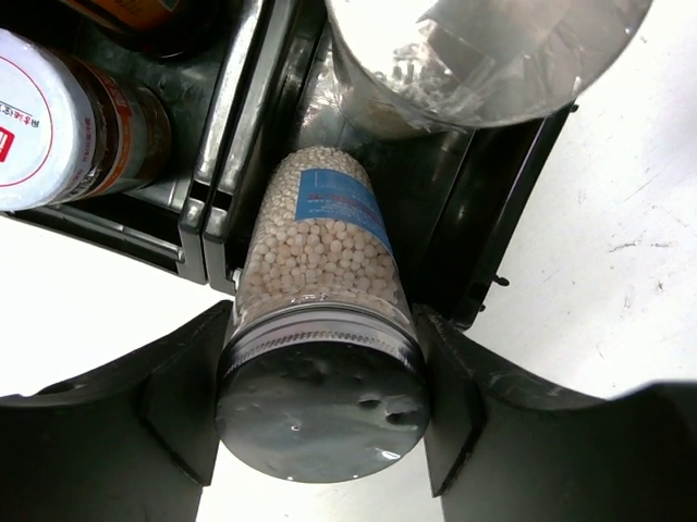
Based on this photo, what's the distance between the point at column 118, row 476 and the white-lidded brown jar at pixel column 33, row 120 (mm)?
~147 millimetres

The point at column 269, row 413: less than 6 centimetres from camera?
No

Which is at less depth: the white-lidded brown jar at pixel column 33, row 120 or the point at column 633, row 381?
The white-lidded brown jar at pixel column 33, row 120

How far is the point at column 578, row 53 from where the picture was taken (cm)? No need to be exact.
~9 centimetres

